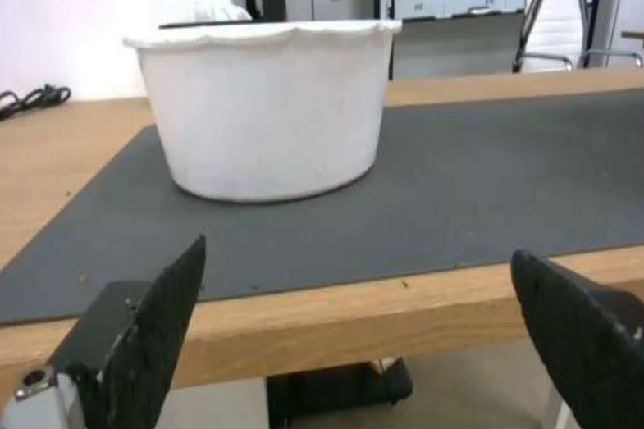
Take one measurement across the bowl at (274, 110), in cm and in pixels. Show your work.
Physical size ≈ 18.4 cm
Endpoints: (153, 113), (383, 109)
Apparent size = √((383 - 153)² + (113 - 109)²) = 230 px
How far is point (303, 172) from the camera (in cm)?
30.9
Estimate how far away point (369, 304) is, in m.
0.212
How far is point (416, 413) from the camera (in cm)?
123.5
